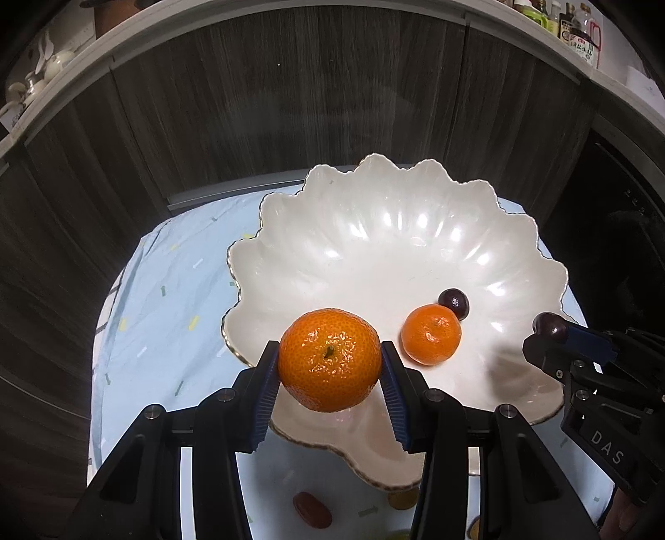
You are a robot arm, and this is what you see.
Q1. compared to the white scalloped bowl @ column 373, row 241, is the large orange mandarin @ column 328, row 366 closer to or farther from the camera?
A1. closer

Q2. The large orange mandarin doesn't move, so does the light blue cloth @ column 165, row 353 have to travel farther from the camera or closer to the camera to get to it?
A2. closer

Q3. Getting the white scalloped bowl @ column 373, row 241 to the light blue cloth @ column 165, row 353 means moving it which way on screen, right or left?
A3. left

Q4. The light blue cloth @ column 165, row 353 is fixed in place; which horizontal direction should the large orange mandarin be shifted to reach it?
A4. left

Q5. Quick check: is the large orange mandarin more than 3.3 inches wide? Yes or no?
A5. no

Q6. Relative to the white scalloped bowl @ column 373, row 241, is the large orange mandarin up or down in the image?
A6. down

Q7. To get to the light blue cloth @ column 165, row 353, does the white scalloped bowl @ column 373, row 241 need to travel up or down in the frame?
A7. down

